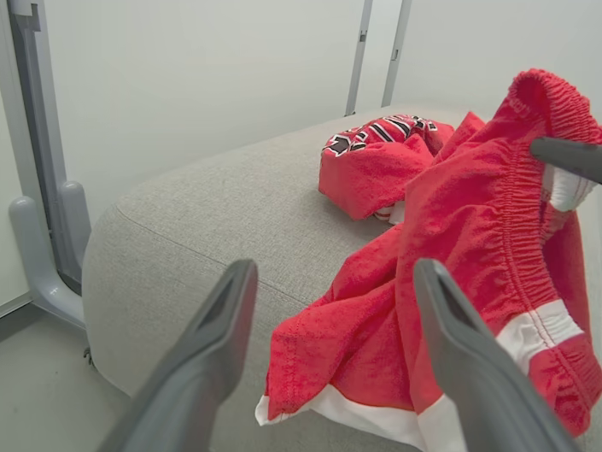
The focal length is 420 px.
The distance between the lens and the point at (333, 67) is 53.4 in.
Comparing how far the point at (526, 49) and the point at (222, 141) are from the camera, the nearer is the point at (222, 141).
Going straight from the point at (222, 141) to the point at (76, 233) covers 15.5 in.
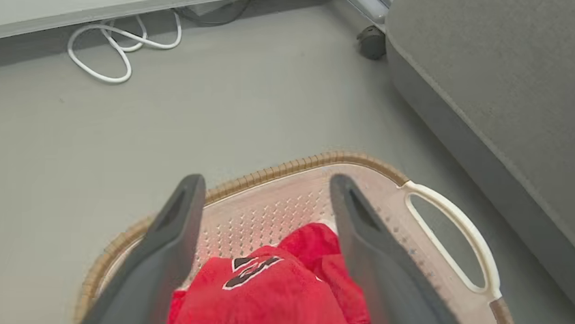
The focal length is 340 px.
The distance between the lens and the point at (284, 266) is 9.9 in.
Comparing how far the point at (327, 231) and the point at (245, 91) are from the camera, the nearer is the point at (327, 231).
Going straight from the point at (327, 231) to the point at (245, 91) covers 11.7 in.
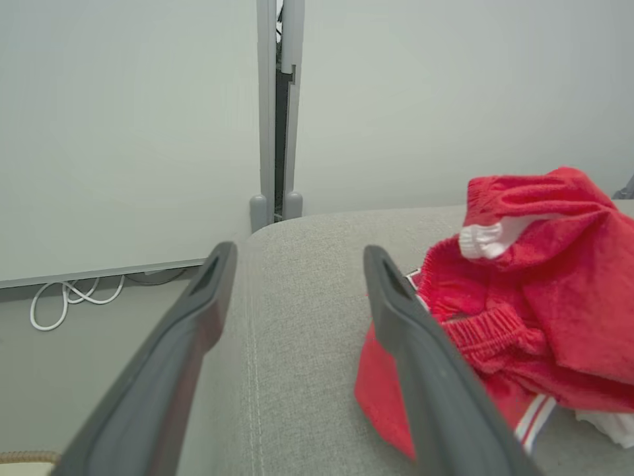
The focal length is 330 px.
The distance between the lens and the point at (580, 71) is 28.4 in.
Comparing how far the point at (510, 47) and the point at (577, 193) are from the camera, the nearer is the point at (577, 193).
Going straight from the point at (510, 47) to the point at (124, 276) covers 39.7 in.
